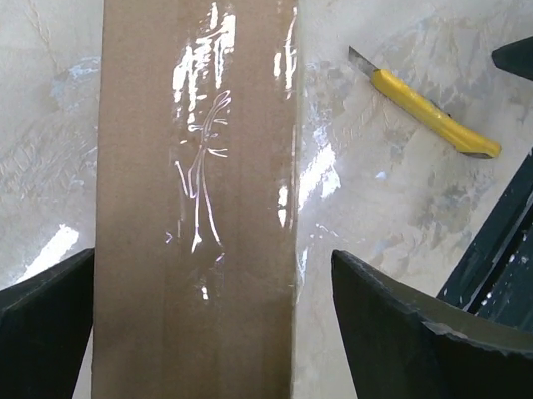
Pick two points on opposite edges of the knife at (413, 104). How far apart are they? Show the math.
Actual span ~ 14.8 cm
Endpoints: (357, 67), (494, 158)
Span in pixels = sqrt((494 - 357)**2 + (158 - 67)**2) = 164 px
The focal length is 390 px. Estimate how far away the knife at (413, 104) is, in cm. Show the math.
Distance = focal length * actual span / span in pixels = 390 * 14.8 / 164 = 35.2 cm
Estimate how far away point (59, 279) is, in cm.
11.1
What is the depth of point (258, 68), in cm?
12.0
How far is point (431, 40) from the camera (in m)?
0.351
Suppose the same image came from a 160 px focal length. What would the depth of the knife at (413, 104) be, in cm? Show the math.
Distance = focal length * actual span / span in pixels = 160 * 14.8 / 164 = 14.4 cm
